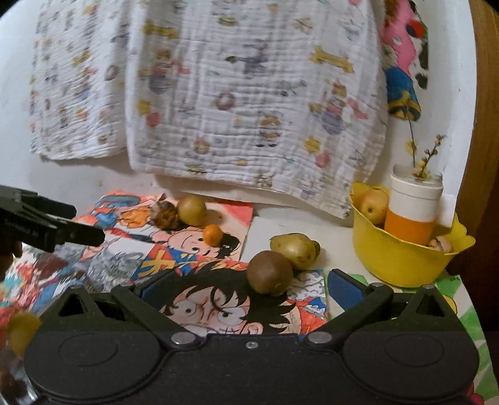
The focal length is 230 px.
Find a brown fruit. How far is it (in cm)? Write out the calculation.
Pixel: (269, 272)
Edge pixels: (247, 266), (291, 279)
Span in pixels = √((291 − 247)² + (279 − 266)²) = 46 px
Physical span ≈ 5.7 cm
Depth = focal length × physical span / span in pixels = 230 × 5.7 / 46 = 28.5 cm
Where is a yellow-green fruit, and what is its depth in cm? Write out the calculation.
Pixel: (302, 250)
Edge pixels: (281, 235), (313, 262)
Span in pixels = √((313 − 281)² + (262 − 235)²) = 42 px
Physical span ≈ 5.9 cm
Depth = focal length × physical span / span in pixels = 230 × 5.9 / 42 = 32.3 cm
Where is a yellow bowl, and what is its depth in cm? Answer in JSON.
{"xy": [402, 263], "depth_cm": 25.2}
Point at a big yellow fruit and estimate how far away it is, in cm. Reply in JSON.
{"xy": [373, 207], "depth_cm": 32.4}
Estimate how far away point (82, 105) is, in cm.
41.3
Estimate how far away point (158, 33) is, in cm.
29.4
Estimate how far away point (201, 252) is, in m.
0.36
